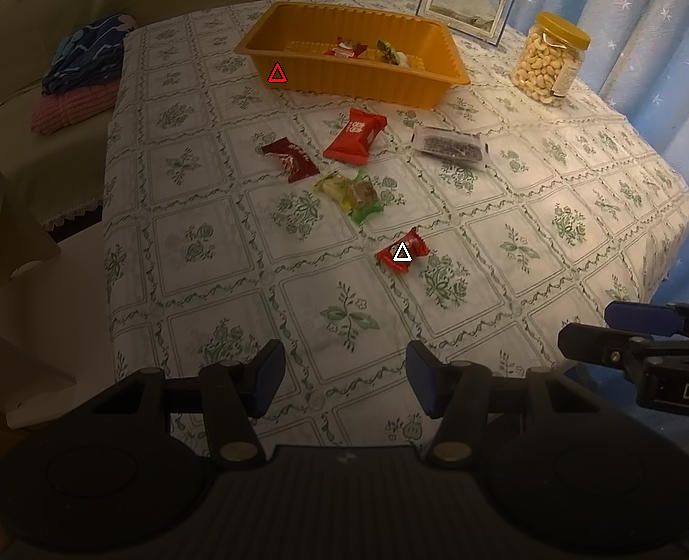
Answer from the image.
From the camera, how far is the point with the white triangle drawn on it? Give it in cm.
27.7
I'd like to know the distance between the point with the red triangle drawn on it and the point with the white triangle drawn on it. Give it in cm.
26.9
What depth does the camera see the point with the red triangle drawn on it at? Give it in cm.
37.1
